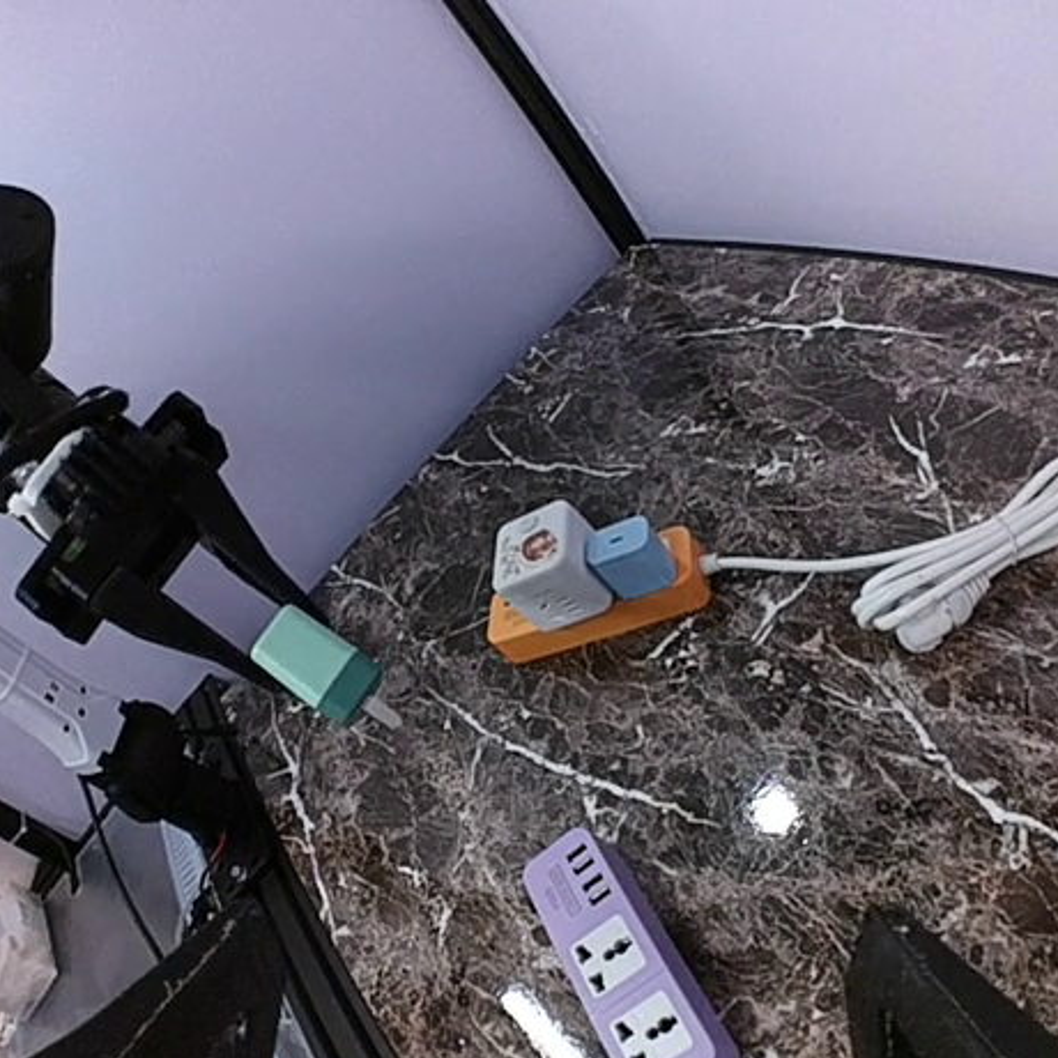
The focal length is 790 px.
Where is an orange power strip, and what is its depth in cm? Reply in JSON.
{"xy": [518, 638], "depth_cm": 54.3}
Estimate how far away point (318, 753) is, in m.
0.635
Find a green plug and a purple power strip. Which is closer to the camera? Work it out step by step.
Green plug: at (323, 668), depth: about 27.3 cm
Purple power strip: at (656, 1022), depth: about 32.7 cm
Comparison: 27.3 < 32.7
Answer: green plug
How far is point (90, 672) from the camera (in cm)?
74.7
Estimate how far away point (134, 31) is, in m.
0.558
